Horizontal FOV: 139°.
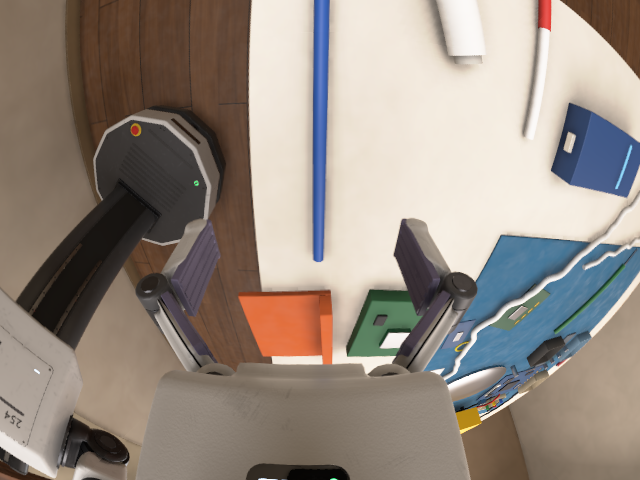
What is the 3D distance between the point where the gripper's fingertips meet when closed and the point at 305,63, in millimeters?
209

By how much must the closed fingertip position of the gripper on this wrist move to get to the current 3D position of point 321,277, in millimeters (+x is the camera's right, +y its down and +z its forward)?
(10, 62, 288)

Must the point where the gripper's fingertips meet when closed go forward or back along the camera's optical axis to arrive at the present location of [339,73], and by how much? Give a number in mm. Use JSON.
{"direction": "forward", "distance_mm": 106}

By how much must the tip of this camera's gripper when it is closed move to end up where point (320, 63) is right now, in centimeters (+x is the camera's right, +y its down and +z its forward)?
(0.8, -17.4, 8.7)

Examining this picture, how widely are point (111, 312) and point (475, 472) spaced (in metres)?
4.195

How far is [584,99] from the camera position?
221mm

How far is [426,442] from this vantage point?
0.039m

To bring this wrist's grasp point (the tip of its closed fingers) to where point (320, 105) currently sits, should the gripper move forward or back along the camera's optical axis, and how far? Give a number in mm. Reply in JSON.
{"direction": "forward", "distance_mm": 115}

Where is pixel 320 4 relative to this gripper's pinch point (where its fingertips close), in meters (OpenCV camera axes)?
(0.008, -0.226, 0.048)

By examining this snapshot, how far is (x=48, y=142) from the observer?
0.634 metres

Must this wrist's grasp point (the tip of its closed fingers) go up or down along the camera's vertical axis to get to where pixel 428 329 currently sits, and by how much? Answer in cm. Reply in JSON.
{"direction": "down", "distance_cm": 3.1}

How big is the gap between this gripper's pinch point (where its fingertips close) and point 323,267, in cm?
27.8

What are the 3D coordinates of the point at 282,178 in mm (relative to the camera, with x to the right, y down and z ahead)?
(-46, -76, 318)

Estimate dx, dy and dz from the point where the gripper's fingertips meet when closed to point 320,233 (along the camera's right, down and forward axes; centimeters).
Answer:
(0.8, -0.7, 21.6)

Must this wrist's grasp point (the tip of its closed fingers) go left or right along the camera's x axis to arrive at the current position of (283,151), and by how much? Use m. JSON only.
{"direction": "left", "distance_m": 0.036}

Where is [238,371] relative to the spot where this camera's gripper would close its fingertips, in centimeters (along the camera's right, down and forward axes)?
(-1.3, 3.4, -7.9)

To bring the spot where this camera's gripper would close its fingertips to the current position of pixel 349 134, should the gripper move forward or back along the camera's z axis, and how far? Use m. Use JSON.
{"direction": "forward", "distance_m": 0.150}

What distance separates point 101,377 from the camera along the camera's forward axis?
97.1cm

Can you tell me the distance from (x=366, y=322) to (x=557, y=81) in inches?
20.18

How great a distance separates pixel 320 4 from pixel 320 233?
0.276 metres
